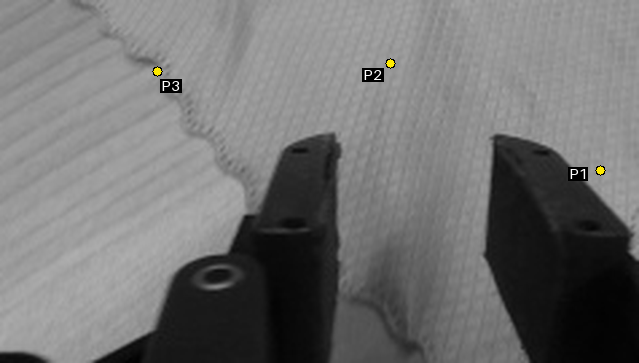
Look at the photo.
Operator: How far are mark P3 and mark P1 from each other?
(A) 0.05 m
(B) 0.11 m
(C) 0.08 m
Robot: B
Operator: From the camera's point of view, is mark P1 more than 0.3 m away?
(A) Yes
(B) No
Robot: B
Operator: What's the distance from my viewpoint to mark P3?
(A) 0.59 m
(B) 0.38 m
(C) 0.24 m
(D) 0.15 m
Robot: D
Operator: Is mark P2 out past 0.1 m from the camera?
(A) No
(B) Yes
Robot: B
